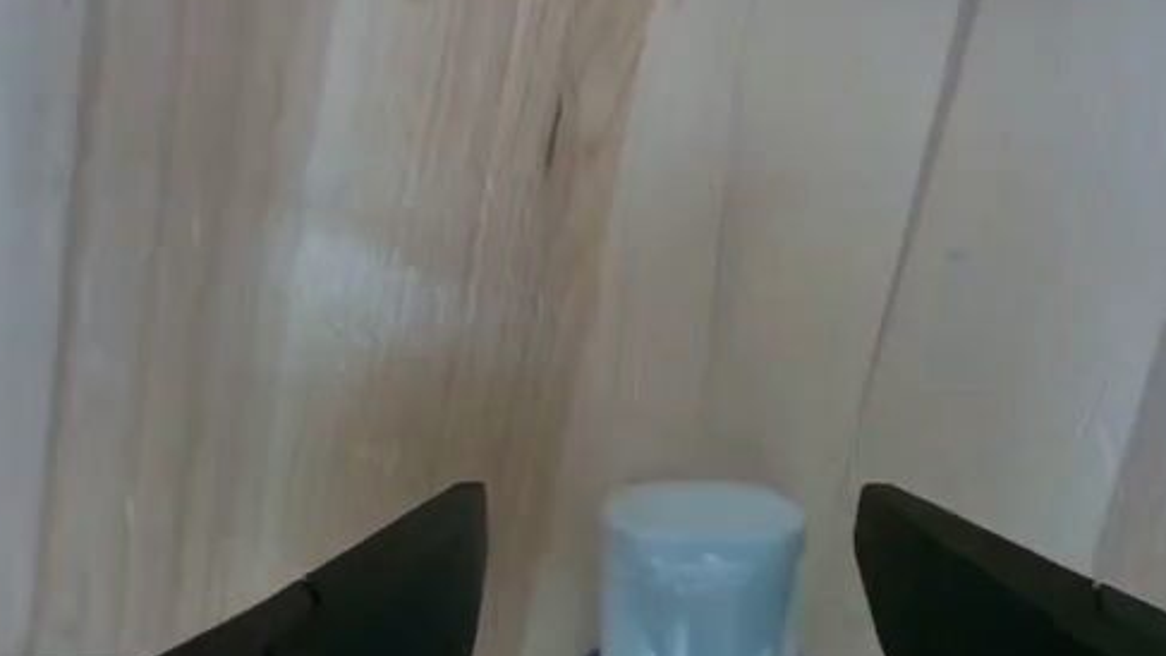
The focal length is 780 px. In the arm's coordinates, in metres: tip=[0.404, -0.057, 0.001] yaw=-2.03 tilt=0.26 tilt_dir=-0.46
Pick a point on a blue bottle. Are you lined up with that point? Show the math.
Blue bottle: pixel (693, 633)
Going straight down, the gripper lands at: (689, 514)
Offset right in the image: about -0.001 m
Offset up in the image: about -0.009 m
Image right, in the arm's axes = (cos(yaw), sin(yaw)) = (cos(-2.03), sin(-2.03)) = (-0.443, -0.896)
Image up, in the arm's axes = (-sin(yaw), cos(yaw)) = (0.896, -0.443)
Move = offset right * image right + offset up * image up = -0.001 * (-0.443, -0.896) + (-0.009) * (0.896, -0.443) = (-0.008, 0.005) m
Target = tip + move = (0.404, -0.057) + (-0.008, 0.005) = (0.396, -0.052) m
Length of the move = sqrt((-0.008)^2 + 0.005^2) = 0.009 m
Lined up (within 0.02 m)? 0.009 < 0.02, so yes
